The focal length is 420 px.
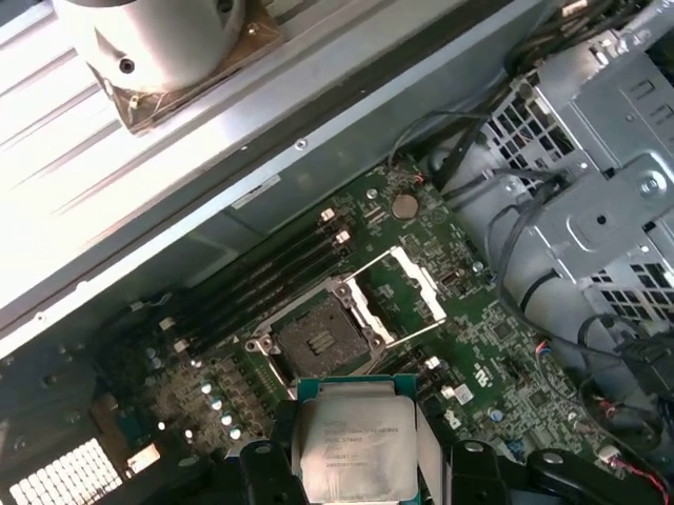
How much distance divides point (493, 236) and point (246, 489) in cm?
29.7

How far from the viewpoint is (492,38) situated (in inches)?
9.31

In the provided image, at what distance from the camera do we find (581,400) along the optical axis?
30.4 cm

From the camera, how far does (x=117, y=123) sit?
367 mm

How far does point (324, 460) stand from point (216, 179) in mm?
123

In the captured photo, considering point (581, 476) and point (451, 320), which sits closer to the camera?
point (581, 476)

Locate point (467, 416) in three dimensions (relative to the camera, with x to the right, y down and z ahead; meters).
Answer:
(0.102, 0.122, 0.319)

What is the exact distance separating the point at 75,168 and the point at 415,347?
328 mm

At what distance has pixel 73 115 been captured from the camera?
1.209 feet

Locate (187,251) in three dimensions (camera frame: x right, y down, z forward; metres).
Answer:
(-0.090, -0.003, 0.257)

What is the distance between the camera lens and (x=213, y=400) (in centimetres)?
31.6

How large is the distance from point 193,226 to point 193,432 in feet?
0.681

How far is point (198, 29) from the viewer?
321 millimetres

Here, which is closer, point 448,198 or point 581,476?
point 581,476

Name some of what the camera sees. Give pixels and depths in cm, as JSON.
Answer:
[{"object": "cpu cover", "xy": [425, 283], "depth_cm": 32.6}]

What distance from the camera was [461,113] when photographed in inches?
12.32

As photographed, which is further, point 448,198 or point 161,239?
point 448,198

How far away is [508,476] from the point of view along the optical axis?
0.354ft
